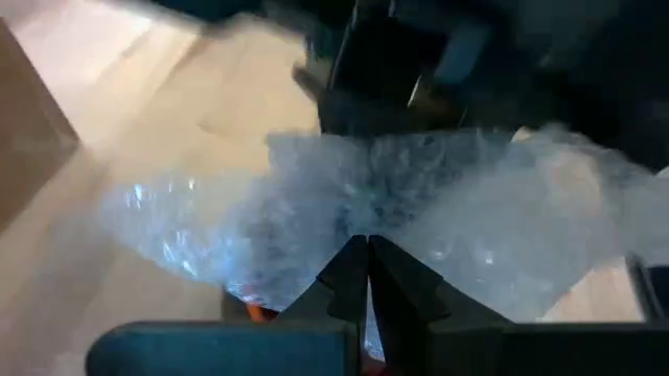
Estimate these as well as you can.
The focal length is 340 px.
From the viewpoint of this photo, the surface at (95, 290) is 201 millimeters away.
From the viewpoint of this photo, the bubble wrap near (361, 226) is 118 millimeters away.
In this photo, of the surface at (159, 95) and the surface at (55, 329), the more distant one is the surface at (159, 95).
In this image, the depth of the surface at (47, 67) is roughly 284 millimeters.
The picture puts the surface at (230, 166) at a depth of 267 millimeters.
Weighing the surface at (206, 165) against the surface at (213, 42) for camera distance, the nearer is the surface at (206, 165).
